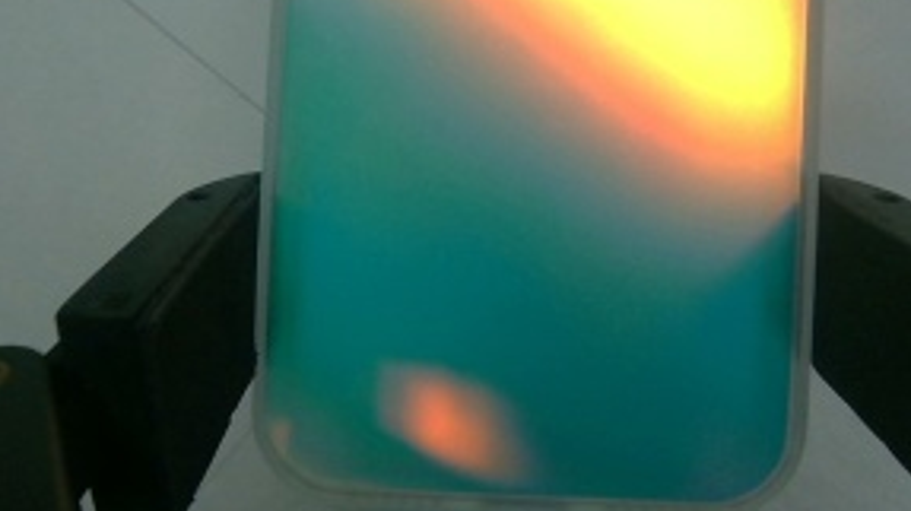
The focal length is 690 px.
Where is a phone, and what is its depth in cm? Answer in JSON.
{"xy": [538, 204], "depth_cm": 8.1}
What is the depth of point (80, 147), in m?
0.186
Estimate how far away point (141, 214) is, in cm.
17.8
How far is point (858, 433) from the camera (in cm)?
14.5
